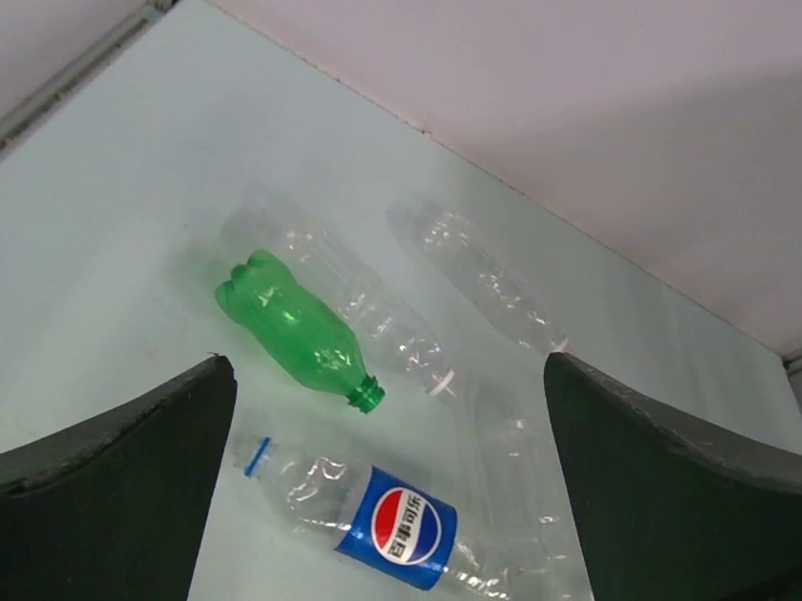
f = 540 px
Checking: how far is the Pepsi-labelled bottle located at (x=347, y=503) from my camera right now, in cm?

37.4 centimeters.

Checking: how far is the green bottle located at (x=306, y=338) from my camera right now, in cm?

42.5 centimeters.

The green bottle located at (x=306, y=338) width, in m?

0.060 meters.

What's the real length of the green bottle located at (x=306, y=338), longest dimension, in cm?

15.9 centimeters.

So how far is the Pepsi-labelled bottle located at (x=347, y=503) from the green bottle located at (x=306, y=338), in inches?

5.0 inches.

